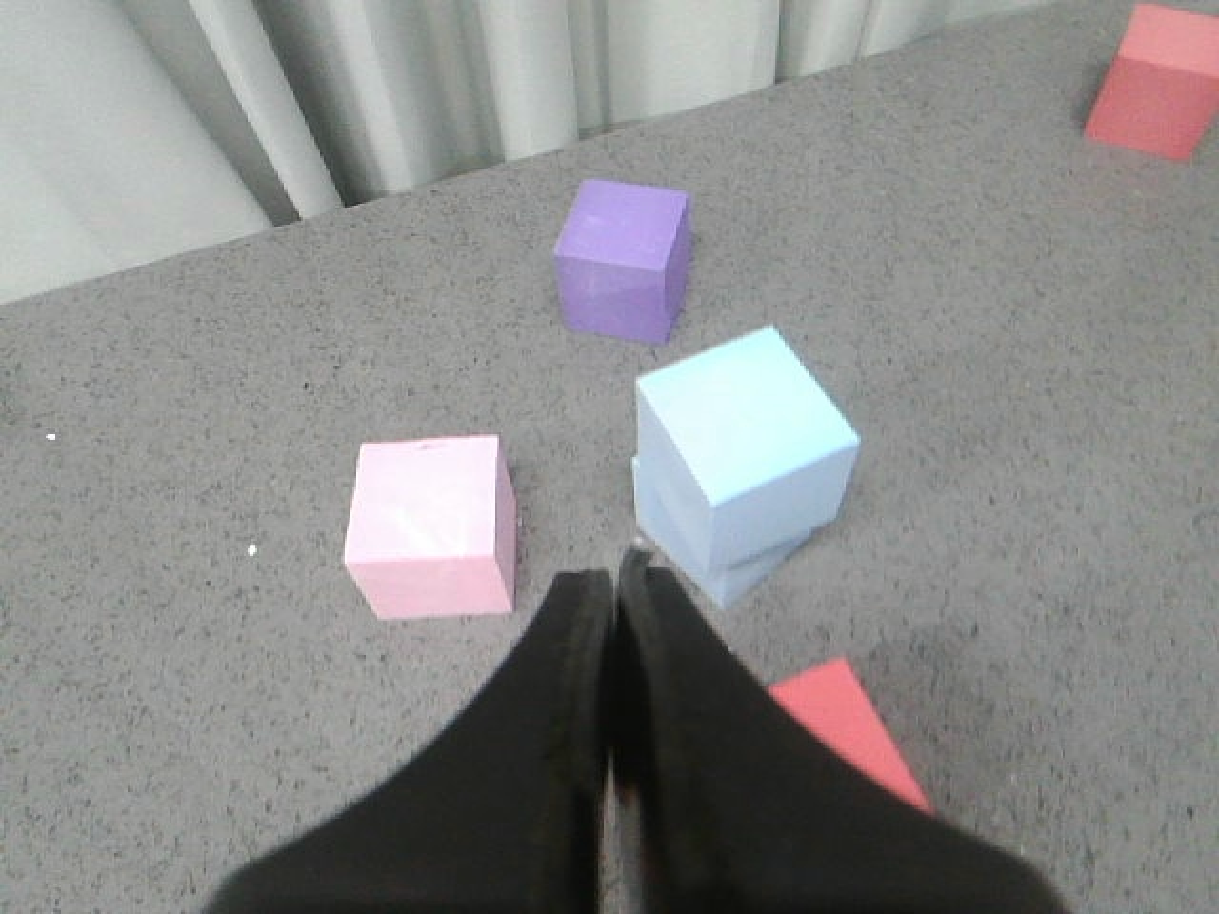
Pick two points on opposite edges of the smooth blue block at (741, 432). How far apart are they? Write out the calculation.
True size ≈ 8.1 cm
Endpoints: (706, 350), (788, 539)
Apparent size = √((788 - 706)² + (539 - 350)²) = 206 px
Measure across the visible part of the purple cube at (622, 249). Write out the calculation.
True size ≈ 8.0 cm
Endpoints: (609, 334), (633, 185)
Apparent size = √((633 - 609)² + (334 - 185)²) = 151 px
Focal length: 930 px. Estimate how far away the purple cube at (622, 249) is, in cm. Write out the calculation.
Depth = focal length · true size / apparent size = 930 · 8.0 / 151 = 49.3 cm
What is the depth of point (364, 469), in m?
0.404
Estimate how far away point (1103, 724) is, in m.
0.382
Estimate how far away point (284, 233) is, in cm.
58.3
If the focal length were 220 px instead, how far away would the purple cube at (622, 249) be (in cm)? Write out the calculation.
Depth = focal length · true size / apparent size = 220 · 8.0 / 151 = 11.7 cm
